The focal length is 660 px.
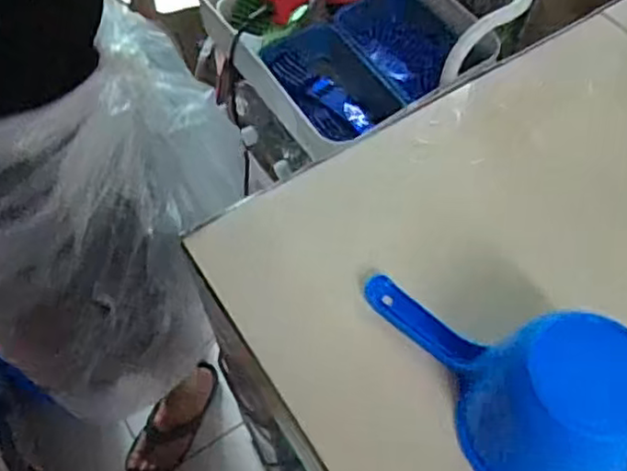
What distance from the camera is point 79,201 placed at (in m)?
0.547

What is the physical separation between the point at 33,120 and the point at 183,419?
96.6cm

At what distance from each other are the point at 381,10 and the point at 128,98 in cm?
58.0

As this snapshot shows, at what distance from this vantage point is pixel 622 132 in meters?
0.767

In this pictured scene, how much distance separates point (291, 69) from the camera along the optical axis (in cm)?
97.6

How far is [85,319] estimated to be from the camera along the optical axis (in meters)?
0.682

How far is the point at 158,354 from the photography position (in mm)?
867

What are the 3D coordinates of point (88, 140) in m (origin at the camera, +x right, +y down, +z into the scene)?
(-0.178, -0.075, 0.523)

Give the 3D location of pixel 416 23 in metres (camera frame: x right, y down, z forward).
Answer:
(0.156, -0.322, 1.003)

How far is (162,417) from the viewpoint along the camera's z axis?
133.2 centimetres

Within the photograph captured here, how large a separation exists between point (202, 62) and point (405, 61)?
0.327 meters

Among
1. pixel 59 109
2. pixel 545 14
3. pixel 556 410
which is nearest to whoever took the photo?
pixel 556 410

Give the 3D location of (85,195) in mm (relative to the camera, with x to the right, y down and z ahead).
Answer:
(-191, -33, 551)

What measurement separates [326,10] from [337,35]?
0.042m

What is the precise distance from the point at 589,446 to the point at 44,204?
17.42 inches

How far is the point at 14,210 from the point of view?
0.510 m

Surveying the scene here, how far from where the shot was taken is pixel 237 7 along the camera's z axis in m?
1.029

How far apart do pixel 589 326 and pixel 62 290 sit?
0.466 metres

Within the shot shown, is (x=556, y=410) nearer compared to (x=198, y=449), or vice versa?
(x=556, y=410)

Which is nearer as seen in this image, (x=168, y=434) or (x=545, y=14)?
(x=545, y=14)

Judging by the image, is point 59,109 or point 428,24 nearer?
point 59,109

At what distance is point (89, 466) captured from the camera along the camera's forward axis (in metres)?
1.278

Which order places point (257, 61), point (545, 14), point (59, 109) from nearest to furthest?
1. point (59, 109)
2. point (257, 61)
3. point (545, 14)
